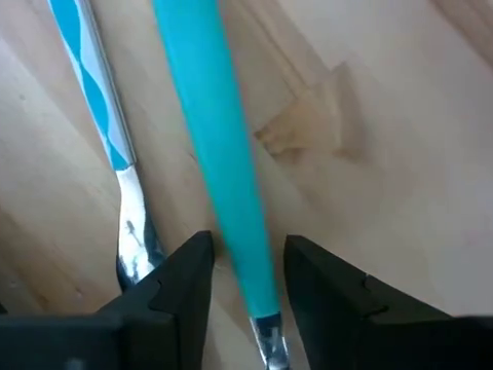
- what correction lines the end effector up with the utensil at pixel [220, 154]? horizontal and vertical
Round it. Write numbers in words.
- left by one centimetre, up by three centimetres
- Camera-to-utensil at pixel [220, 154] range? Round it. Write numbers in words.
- ten centimetres
